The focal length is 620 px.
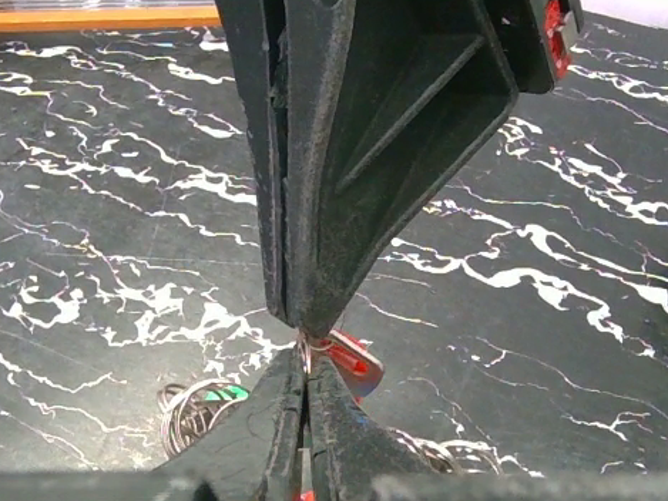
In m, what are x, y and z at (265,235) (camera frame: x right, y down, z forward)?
(-0.016, -0.003, 0.149)

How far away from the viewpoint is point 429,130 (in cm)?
15.8

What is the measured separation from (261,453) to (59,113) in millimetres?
454

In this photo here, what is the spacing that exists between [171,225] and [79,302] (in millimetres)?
77

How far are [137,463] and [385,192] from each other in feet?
0.657

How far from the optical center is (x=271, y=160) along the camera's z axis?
0.140 m

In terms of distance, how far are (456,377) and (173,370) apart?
0.487ft

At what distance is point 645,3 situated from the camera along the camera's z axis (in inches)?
25.77

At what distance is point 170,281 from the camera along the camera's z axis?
358 mm

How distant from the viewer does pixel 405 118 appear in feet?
0.465

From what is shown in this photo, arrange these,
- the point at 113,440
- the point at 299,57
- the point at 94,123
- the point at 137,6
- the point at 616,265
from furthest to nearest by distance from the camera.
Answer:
the point at 137,6
the point at 94,123
the point at 616,265
the point at 113,440
the point at 299,57

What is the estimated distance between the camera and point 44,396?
0.988 feet

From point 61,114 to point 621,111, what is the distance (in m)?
0.437

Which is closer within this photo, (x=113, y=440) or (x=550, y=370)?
(x=113, y=440)

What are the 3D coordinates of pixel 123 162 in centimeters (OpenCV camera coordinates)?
(-14.8, -6.1, 43.2)

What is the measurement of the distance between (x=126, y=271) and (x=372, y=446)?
12.03 inches

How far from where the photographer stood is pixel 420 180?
0.516 ft

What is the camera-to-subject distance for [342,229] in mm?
143

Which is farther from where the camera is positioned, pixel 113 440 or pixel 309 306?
pixel 113 440

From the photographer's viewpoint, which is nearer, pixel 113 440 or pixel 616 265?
pixel 113 440

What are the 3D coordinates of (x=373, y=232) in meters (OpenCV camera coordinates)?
(0.010, -0.004, 0.153)

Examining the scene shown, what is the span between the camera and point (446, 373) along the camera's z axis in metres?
0.323

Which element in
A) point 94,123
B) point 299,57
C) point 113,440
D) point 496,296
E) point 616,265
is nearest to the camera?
point 299,57
